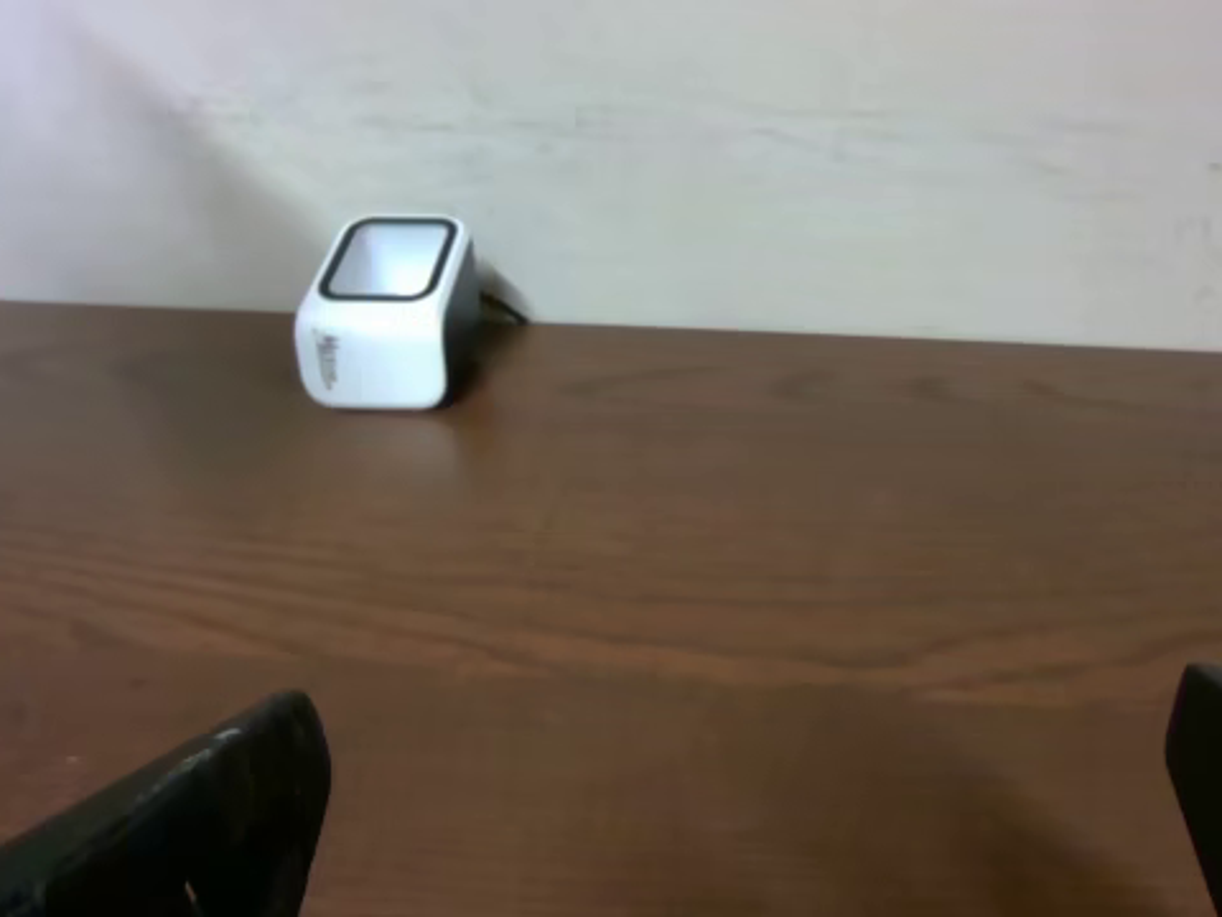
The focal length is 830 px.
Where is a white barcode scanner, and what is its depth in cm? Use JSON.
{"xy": [390, 304], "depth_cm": 47.4}
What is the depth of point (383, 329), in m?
0.470
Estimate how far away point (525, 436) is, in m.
0.477
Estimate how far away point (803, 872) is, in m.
0.255
